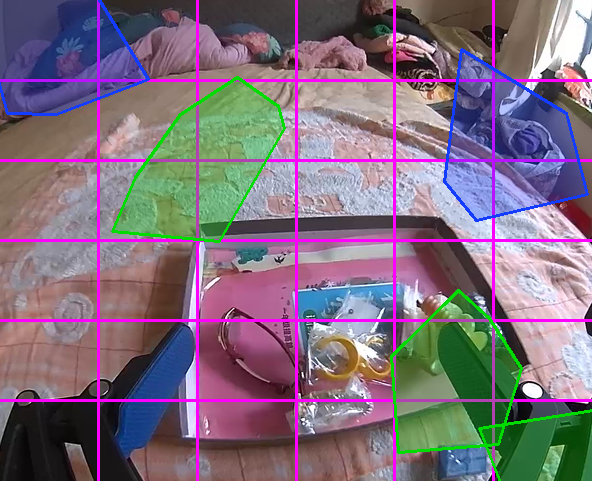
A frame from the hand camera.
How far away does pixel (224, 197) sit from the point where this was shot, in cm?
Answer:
Looking through the camera, pixel (224, 197) is about 42 centimetres away.
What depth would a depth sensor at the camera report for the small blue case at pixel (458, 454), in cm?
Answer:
The picture puts the small blue case at pixel (458, 454) at a depth of 17 centimetres.
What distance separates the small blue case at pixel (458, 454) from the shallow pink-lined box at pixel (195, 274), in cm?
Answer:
Taking depth into account, the small blue case at pixel (458, 454) and the shallow pink-lined box at pixel (195, 274) are 29 centimetres apart.
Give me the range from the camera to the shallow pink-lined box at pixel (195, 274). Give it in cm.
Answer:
By my estimate, the shallow pink-lined box at pixel (195, 274) is 29 centimetres from the camera.
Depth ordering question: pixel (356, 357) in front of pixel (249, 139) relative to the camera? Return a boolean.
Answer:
true
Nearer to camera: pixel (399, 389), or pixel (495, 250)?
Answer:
In this photo, of pixel (399, 389) and pixel (495, 250), the one closer to the camera is pixel (399, 389).
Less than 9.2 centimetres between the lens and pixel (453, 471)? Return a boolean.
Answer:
false
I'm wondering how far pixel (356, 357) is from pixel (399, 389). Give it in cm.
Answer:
distance from pixel (399, 389) to pixel (356, 357) is roughly 5 centimetres
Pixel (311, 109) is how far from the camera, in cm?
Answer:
The z-distance from the camera to pixel (311, 109) is 72 centimetres.
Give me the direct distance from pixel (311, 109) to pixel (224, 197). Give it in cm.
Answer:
Going straight from pixel (311, 109) to pixel (224, 197) covers 43 centimetres.
